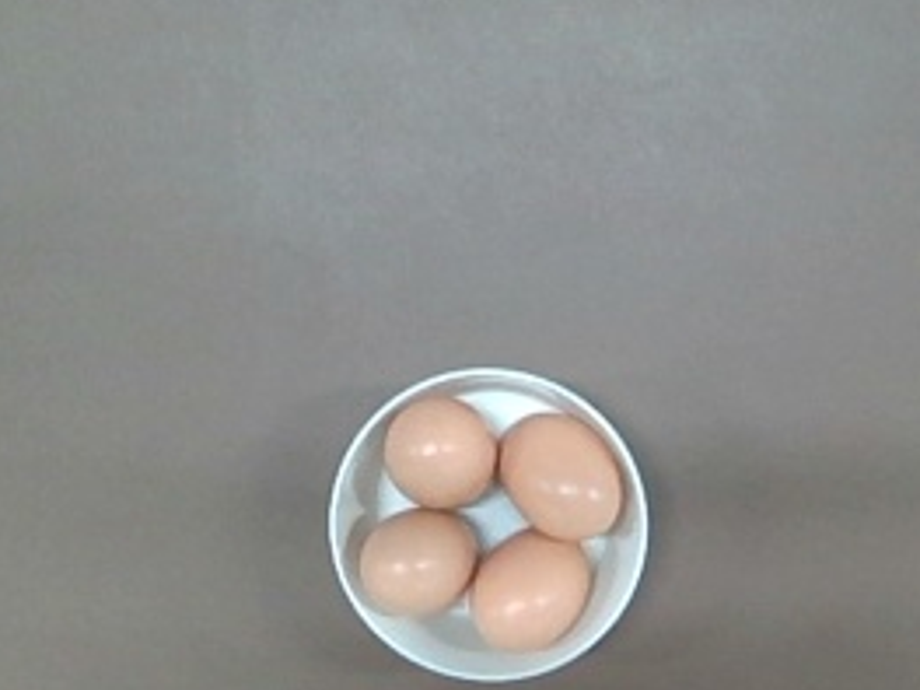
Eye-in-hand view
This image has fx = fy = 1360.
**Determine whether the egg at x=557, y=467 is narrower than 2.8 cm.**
no

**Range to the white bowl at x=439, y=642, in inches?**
~20.5 in

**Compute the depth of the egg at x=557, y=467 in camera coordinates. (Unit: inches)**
~19.8 in

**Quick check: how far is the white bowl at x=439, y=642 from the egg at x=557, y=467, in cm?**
~8.3 cm

